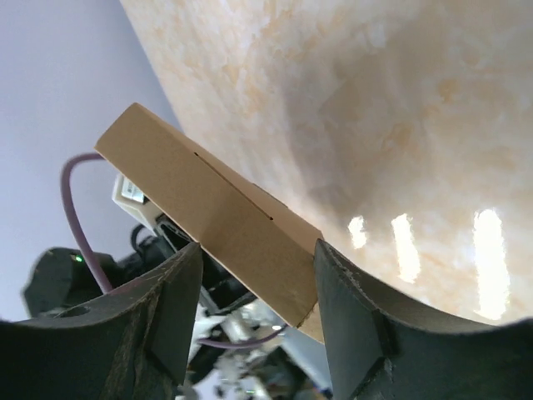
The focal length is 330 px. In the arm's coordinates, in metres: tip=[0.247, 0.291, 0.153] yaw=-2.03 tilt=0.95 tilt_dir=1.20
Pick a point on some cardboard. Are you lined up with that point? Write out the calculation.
Cardboard: pixel (246, 229)
Going straight down, the gripper lands at: (274, 237)
Error right in the image: about -0.012 m
Error up in the image: about -0.001 m
Image right, in the arm's axes = (cos(yaw), sin(yaw)) = (cos(-2.03), sin(-2.03)) = (-0.443, -0.896)
Image up, in the arm's axes = (-sin(yaw), cos(yaw)) = (0.896, -0.443)
Move = error right * image right + error up * image up = -0.012 * (-0.443, -0.896) + (-0.001) * (0.896, -0.443) = (0.004, 0.011) m
New position = tip + move = (0.247, 0.291) + (0.004, 0.011) = (0.251, 0.302) m
Length of the move = sqrt(0.004^2 + 0.011^2) = 0.012 m
Lined up (within 0.02 m)? 0.012 < 0.02, so yes
